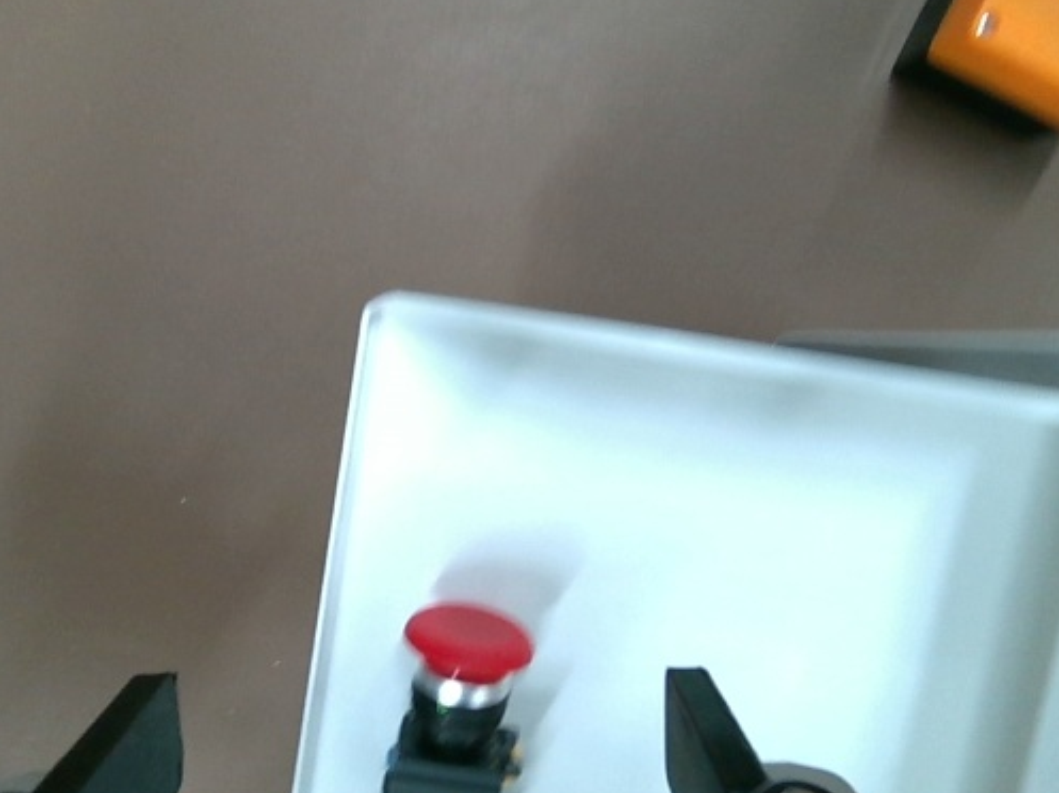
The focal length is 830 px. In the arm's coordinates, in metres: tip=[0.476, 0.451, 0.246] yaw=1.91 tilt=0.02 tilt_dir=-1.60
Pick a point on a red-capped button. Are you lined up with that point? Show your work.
Red-capped button: at (467, 642)
Spot straight below the gripper: (445, 541)
Gap right in the picture ≈ 0.007 m
Gap up in the picture ≈ -0.024 m
Picture right, in the arm's axes = (cos(yaw), sin(yaw)) = (cos(1.91), sin(1.91)) = (-0.333, 0.943)
Picture up, in the arm's axes = (-sin(yaw), cos(yaw)) = (-0.943, -0.333)
Move = gap right × picture right + gap up × picture up = 0.007 × (-0.333, 0.943) + (-0.024) × (-0.943, -0.333) = (0.020, 0.015) m
Goal = tip + move = (0.476, 0.451) + (0.020, 0.015) = (0.496, 0.466) m
Length of the move = √(0.020² + 0.015²) = 0.025 m
Lined up (within 0.02 m)? 0.025 ≥ 0.02, so no
